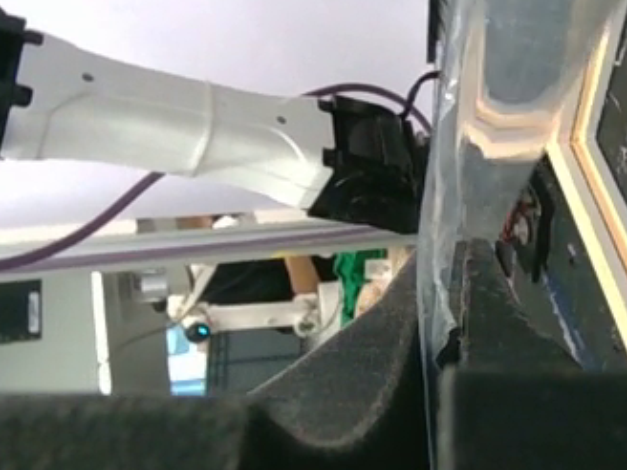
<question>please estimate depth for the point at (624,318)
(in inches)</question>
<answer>It's 14.0 inches away.</answer>
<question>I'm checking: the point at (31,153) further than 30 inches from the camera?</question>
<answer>No</answer>
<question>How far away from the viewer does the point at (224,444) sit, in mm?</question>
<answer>That's 36 millimetres.</answer>
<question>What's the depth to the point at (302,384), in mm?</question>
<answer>Close to 84 millimetres.</answer>
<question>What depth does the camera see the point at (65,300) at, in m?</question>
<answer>It's about 1.183 metres away.</answer>
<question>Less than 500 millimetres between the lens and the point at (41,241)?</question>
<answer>No</answer>
